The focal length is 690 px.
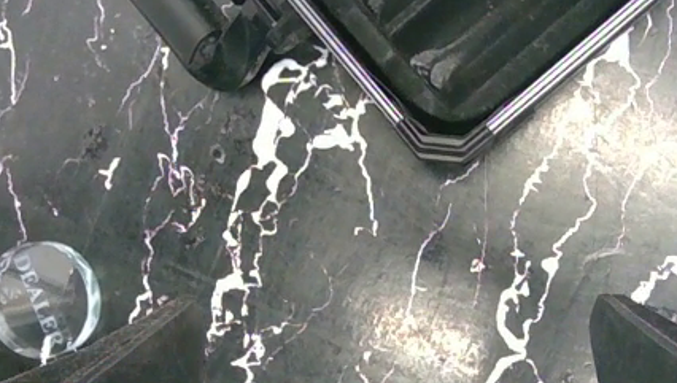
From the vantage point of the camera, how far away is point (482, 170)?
0.994 ft

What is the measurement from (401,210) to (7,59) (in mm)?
213

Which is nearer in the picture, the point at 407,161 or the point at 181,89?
the point at 407,161

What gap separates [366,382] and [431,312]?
0.149 ft

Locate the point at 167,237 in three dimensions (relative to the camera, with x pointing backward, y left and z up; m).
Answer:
(-0.342, 0.081, -0.023)

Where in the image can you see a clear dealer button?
(42,299)

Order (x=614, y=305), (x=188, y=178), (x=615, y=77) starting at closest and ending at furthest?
(x=614, y=305), (x=615, y=77), (x=188, y=178)

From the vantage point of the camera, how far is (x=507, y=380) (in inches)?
11.82

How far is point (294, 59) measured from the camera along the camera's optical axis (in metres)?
0.33

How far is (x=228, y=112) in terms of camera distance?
33.3 cm

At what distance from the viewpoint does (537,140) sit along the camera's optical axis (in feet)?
0.97

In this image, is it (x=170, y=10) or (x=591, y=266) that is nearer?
(x=591, y=266)

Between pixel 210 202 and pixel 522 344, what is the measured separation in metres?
0.16

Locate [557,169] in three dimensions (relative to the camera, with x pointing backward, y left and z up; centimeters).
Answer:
(-29.5, -9.6, 1.0)

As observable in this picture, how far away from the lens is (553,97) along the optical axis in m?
0.29

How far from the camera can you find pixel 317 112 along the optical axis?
1.057ft

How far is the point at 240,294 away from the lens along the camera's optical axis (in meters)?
0.33

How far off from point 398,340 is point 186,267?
0.354 ft
